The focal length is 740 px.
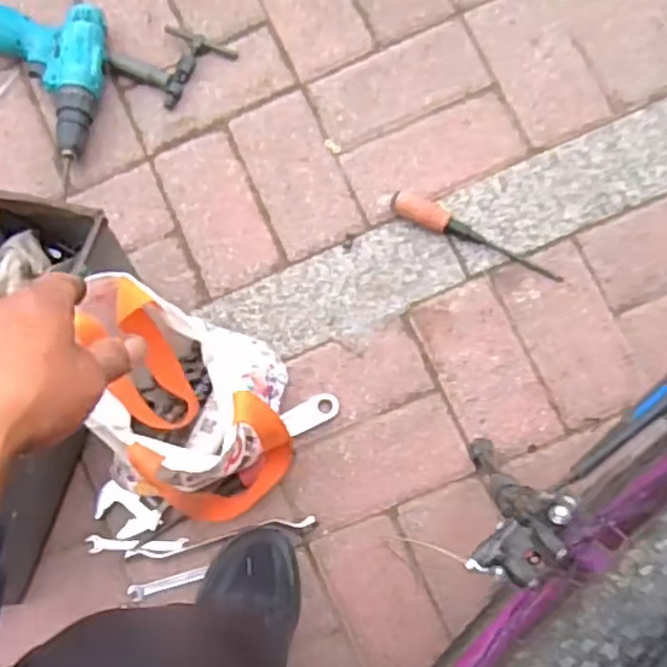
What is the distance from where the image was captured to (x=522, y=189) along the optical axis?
0.917m

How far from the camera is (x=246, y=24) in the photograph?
0.968m

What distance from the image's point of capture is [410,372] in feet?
2.775

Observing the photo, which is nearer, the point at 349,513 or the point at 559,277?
the point at 349,513

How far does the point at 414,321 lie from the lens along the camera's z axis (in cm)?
86.7

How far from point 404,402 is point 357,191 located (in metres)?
0.248

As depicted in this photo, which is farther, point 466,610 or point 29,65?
point 29,65

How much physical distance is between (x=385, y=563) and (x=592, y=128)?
53.2cm

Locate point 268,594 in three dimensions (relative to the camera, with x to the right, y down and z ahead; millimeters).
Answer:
(-65, 264, 703)

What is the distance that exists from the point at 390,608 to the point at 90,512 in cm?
34.9

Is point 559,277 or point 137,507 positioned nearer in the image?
point 137,507

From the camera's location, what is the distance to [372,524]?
2.592ft

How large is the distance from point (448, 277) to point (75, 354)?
1.862 feet

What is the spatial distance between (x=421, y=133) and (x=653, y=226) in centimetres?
26.9

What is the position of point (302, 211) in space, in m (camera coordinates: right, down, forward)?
(-0.044, -0.127, 0.903)

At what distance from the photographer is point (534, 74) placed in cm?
96.3

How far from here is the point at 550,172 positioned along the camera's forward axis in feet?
3.025

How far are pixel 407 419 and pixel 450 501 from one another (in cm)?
10.0

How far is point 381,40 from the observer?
974 mm

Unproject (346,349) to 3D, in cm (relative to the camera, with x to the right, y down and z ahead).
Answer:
(1.0, 2.7, 85.5)

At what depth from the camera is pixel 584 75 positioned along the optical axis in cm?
96.4
